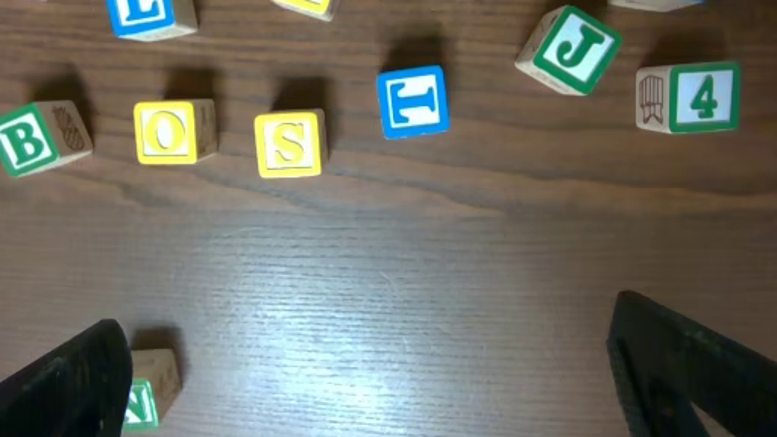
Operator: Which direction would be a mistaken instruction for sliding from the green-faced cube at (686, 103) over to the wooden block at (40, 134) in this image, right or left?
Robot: Right.
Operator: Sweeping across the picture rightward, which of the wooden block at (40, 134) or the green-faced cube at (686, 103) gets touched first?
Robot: The wooden block.
